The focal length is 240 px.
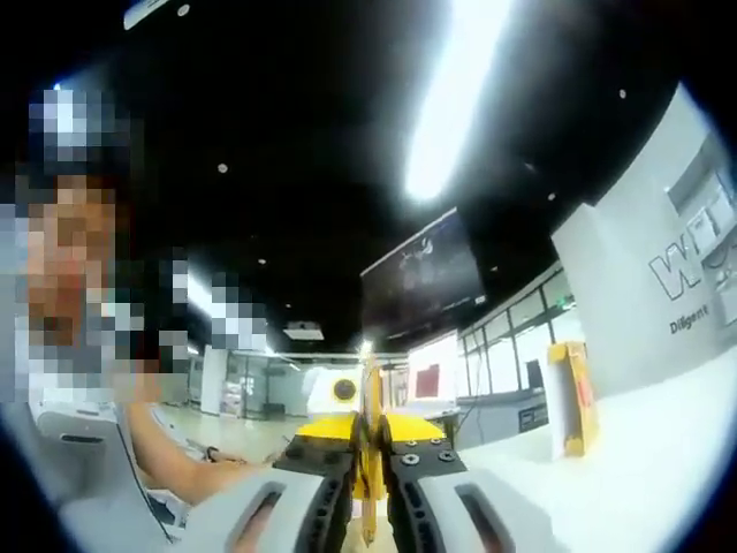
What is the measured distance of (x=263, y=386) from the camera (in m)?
4.795

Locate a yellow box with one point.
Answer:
(572, 398)

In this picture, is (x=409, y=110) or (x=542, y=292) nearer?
(x=409, y=110)

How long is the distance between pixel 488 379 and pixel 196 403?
6548 mm

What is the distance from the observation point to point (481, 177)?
6.638 feet

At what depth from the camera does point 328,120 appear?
1523mm

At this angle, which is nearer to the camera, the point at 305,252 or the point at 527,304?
the point at 305,252

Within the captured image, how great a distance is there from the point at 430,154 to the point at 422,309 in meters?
1.398

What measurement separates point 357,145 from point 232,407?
17.678ft

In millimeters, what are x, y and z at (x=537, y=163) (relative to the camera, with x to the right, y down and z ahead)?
(1669, -1374, 1735)

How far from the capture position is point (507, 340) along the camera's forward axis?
14.070 feet

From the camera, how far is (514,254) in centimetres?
299.2

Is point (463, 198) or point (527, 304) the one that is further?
point (527, 304)

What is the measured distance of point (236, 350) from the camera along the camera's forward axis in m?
4.999

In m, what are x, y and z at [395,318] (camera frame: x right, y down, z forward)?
(0.096, 0.076, 0.964)

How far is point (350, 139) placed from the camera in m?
1.705

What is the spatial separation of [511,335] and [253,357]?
5.567m

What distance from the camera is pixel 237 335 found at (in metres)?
4.875
